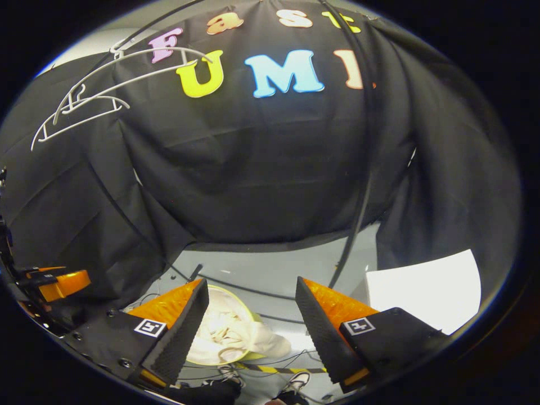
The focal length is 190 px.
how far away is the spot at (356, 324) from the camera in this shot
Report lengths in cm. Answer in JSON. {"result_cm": 6.3}
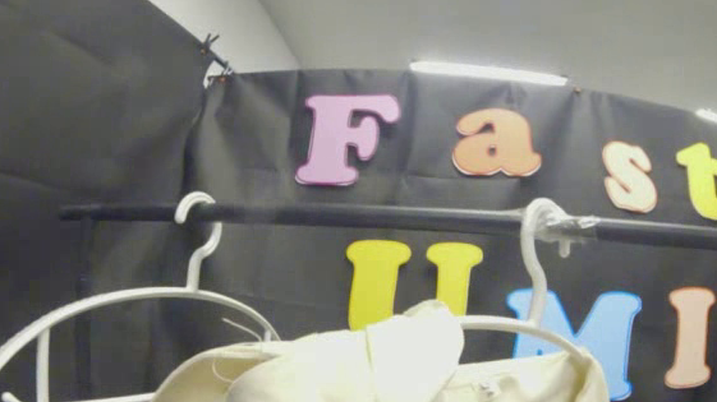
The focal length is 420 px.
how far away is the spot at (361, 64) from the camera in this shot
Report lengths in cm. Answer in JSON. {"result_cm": 336.2}
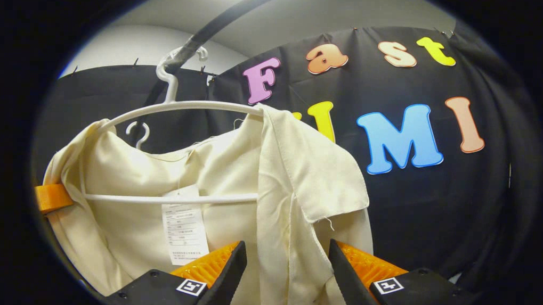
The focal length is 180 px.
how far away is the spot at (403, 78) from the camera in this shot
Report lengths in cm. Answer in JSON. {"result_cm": 53.3}
